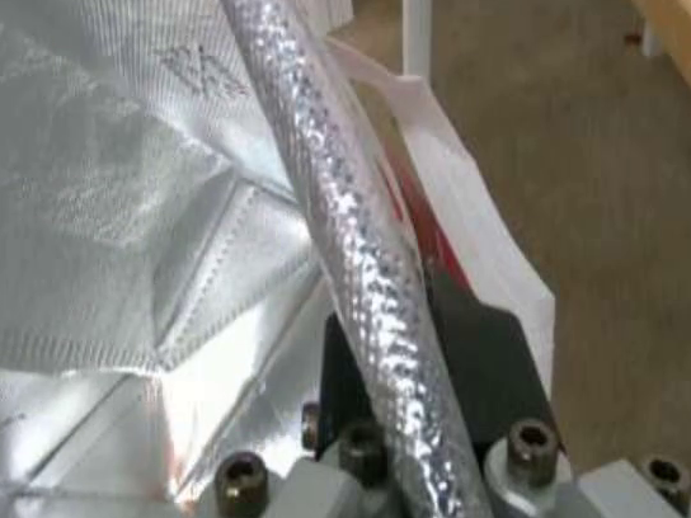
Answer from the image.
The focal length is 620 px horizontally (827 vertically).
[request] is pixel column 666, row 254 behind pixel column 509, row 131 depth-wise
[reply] nope
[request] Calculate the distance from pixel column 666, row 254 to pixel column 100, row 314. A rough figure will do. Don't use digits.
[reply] one hundred two centimetres
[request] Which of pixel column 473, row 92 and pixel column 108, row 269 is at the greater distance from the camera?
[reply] pixel column 473, row 92
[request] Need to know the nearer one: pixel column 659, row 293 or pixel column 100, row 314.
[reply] pixel column 100, row 314
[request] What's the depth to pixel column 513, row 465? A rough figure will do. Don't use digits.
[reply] nine centimetres
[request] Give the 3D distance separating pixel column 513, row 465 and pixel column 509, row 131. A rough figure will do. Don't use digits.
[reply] one hundred twenty centimetres
